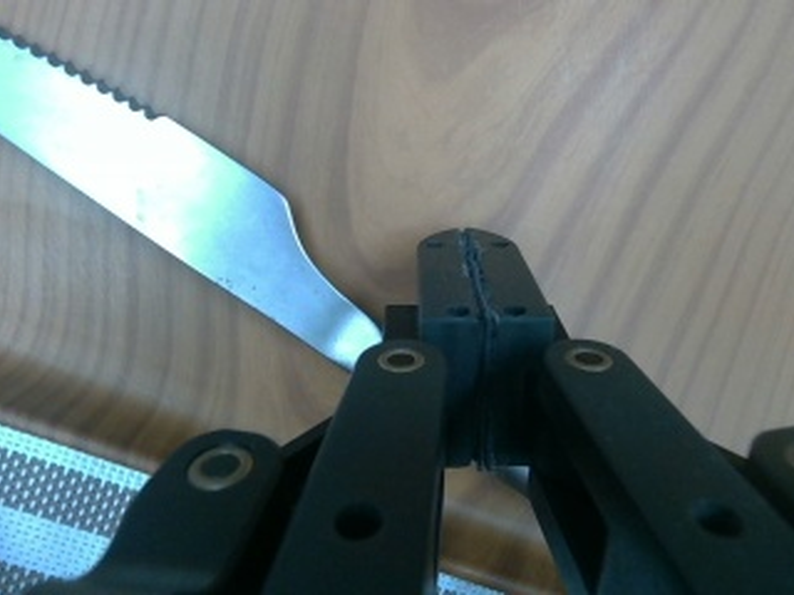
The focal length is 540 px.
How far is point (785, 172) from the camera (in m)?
0.115
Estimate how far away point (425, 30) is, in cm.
10.5
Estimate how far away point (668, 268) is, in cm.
11.5
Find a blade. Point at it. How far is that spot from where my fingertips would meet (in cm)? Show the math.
Where the fingertips would meet: pixel (472, 307), depth: about 11.2 cm
Blade: pixel (130, 157), depth: about 10.1 cm
Ahead = object depth - fingertip depth = 10.1 - 11.2 = -1.1 cm
Right of the fingertips: about -6.5 cm
Down from the fingertips: about -2.9 cm
Total distance = sqrt(ahead^2 + right^2 + down^2) = sqrt((-1.1)^2 + (-6.5)^2 + (-2.9)^2) = 7.2 cm
